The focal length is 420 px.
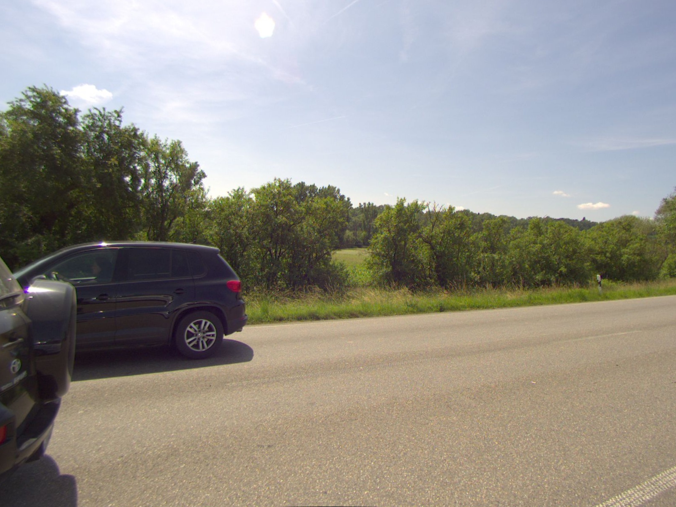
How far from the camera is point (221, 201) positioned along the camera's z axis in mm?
17697

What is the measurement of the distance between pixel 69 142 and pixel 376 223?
51.2 feet

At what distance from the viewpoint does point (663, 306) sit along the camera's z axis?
1372cm

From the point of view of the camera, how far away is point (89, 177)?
14.0 metres

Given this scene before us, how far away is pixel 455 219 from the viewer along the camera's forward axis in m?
23.7

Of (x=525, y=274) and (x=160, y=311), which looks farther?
(x=525, y=274)

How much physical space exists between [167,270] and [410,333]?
4.51 metres

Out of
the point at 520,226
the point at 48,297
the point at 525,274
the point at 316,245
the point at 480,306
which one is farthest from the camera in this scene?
the point at 520,226

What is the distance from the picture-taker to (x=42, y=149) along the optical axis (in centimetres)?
1358

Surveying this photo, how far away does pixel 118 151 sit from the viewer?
1513 cm

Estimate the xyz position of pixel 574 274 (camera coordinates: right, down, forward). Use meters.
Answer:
(16.37, 1.40, 28.97)

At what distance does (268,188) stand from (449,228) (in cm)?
1033

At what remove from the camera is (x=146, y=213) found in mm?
15752

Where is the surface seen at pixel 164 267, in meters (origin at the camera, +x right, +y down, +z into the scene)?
(-2.55, 0.20, 6.07)

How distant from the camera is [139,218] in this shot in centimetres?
1569

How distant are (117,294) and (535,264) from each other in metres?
32.4

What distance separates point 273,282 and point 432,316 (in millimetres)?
5209

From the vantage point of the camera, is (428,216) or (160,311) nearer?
(160,311)

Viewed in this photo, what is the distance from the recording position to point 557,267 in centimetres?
2927

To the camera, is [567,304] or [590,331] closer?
[590,331]

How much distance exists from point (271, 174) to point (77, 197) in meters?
8.14

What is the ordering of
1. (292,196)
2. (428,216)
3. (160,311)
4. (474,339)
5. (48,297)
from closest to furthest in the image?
1. (48,297)
2. (160,311)
3. (474,339)
4. (292,196)
5. (428,216)

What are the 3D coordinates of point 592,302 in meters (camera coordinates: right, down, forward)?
(8.90, 1.64, 14.65)
